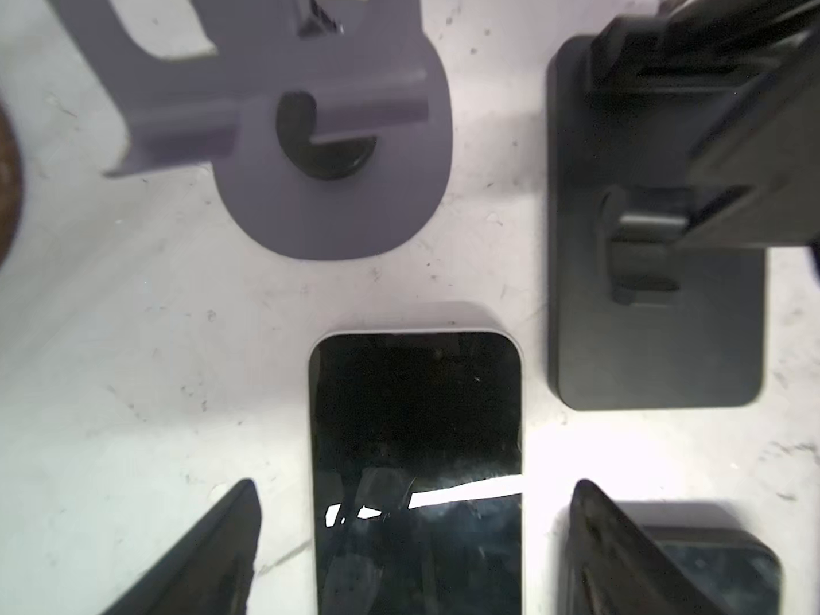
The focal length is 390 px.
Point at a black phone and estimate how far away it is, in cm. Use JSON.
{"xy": [418, 456], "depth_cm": 13.3}
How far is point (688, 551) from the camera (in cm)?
12.9
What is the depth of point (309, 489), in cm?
14.0
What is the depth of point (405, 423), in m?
0.132
